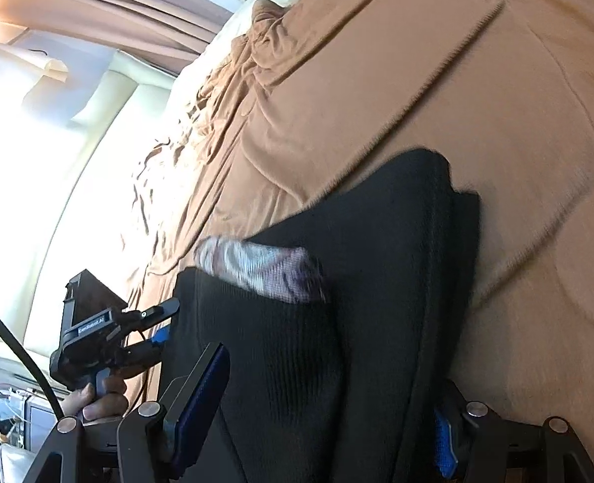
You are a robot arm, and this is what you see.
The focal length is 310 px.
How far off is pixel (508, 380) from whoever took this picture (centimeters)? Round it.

About 9 cm.

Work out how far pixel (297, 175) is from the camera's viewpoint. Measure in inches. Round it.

About 11 in.

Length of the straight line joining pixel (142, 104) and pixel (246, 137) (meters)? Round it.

About 1.60 m.

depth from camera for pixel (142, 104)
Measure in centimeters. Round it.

About 160 cm.

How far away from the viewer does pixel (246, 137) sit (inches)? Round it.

About 17 in.

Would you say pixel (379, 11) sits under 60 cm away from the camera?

Yep.

